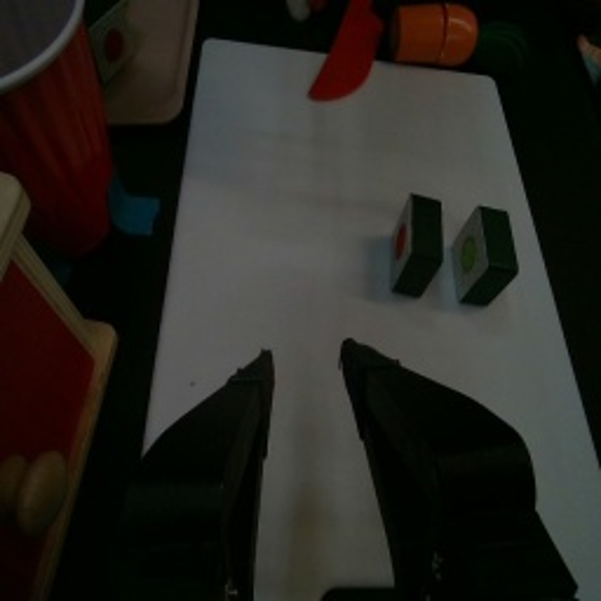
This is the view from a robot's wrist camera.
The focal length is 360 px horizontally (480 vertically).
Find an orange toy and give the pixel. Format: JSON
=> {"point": [433, 31]}
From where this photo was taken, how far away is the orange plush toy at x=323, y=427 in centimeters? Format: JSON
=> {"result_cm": null}
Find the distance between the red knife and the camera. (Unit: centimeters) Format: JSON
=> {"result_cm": 32.8}
